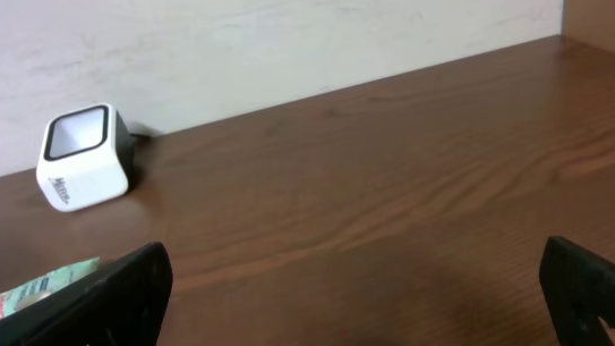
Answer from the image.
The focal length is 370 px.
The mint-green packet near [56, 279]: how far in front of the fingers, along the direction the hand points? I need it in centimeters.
15.1cm.
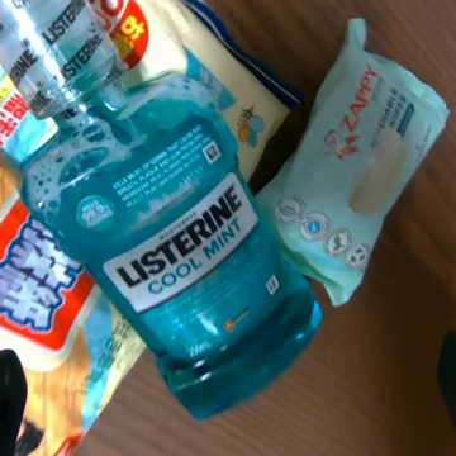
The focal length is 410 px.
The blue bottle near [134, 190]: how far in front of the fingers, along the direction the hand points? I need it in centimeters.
4.0cm.
